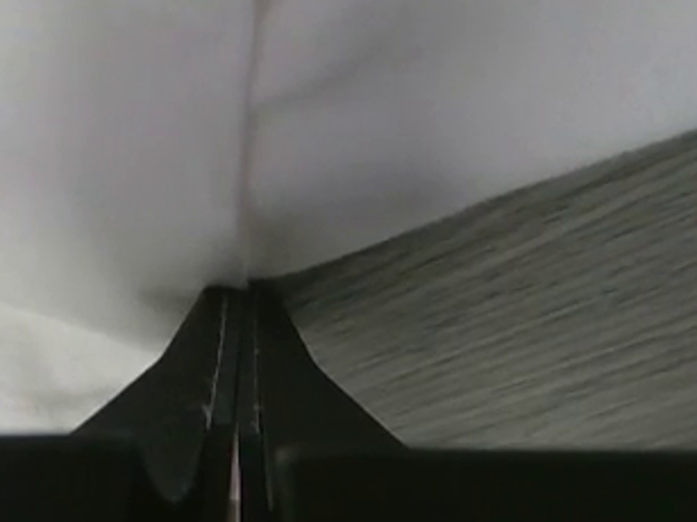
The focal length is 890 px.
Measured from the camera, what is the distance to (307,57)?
123 millimetres

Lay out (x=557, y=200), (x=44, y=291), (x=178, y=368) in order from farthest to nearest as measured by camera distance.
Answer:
(x=44, y=291), (x=557, y=200), (x=178, y=368)

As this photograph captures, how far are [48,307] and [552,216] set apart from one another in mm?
86

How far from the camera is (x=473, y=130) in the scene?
0.125m

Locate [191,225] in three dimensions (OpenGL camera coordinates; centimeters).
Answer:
(-2.5, 0.6, -14.2)

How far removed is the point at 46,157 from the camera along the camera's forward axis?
0.451ft

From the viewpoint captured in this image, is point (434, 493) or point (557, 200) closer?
point (434, 493)

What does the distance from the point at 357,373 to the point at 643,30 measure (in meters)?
0.072

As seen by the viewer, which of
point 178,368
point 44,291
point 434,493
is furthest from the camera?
point 44,291

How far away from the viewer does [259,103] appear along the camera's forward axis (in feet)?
0.421

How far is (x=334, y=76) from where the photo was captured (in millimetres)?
124

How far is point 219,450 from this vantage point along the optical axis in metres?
0.085

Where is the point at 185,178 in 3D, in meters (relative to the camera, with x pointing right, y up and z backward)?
(-0.026, 0.013, -0.137)

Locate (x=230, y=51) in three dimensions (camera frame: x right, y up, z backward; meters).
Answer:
(-0.017, 0.030, -0.125)

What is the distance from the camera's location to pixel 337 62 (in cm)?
12.2

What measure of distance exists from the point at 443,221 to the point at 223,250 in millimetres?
36

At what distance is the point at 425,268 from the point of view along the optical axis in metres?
0.141

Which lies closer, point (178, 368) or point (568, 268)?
point (178, 368)

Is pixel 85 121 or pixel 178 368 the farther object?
pixel 85 121

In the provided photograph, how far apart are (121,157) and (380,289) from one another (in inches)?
1.81

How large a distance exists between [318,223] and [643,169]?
1.85 inches

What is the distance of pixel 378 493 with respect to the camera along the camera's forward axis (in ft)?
0.114

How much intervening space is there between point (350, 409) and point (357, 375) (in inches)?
2.29
